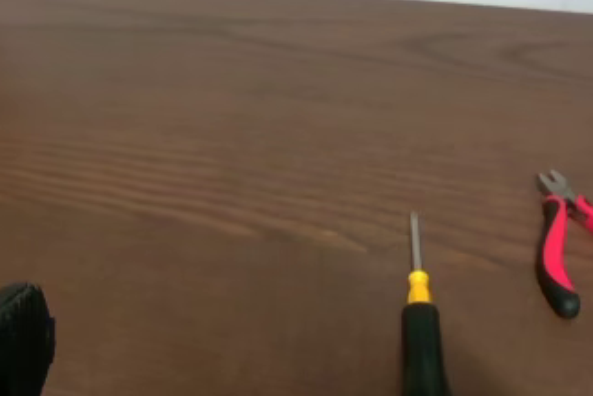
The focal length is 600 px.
Please estimate the fingertips' distance from the pliers @ 562,203. Give it in millimeters. A rough figure will do. Answer in JSON.
=> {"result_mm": 285}
